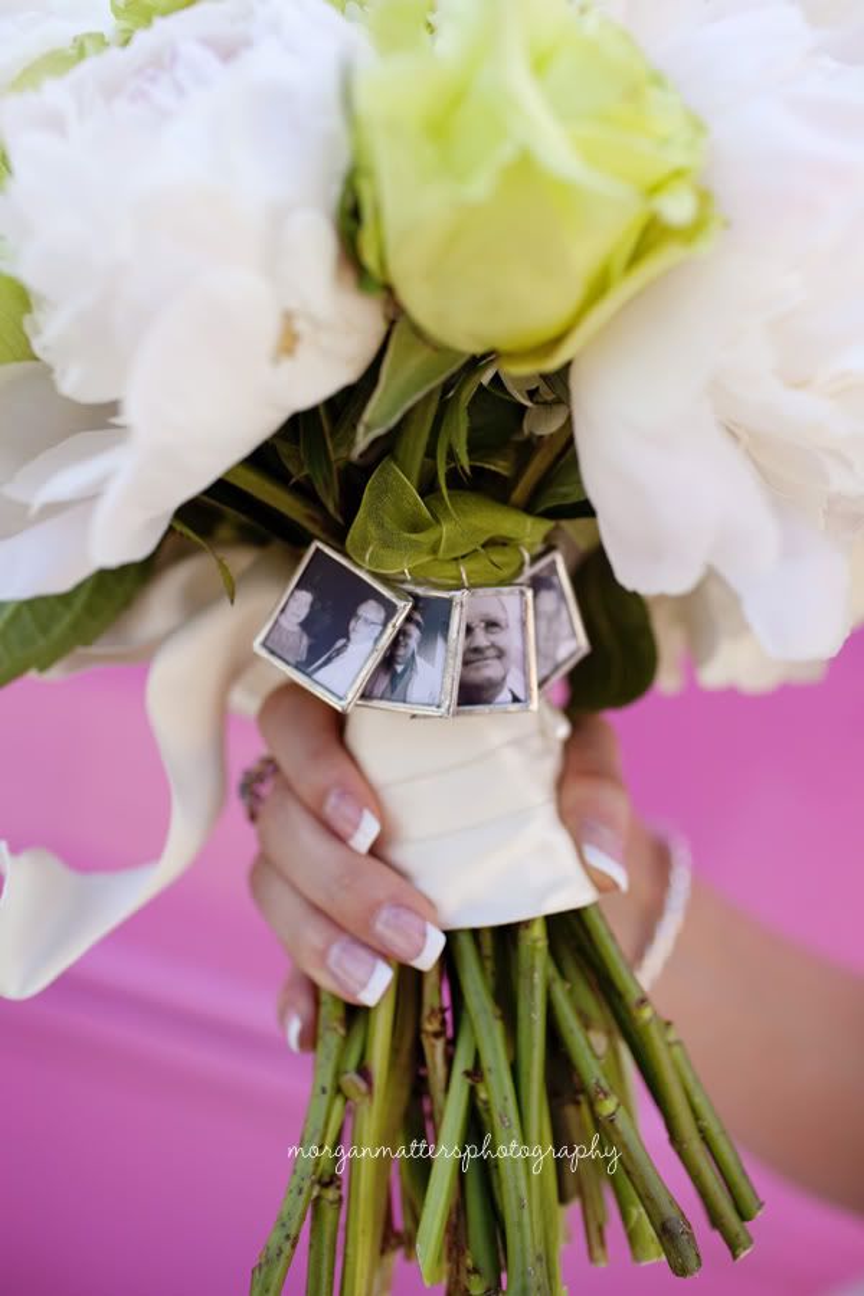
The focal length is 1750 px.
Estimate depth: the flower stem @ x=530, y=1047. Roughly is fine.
approximately 375mm
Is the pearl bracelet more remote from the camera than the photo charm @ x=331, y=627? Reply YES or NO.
YES
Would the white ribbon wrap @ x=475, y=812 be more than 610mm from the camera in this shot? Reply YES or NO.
NO
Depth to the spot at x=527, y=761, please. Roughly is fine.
approximately 404mm
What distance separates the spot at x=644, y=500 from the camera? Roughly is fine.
approximately 306mm
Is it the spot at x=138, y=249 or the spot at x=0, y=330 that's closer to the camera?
the spot at x=138, y=249
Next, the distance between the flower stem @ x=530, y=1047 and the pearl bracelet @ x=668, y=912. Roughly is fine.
approximately 95mm
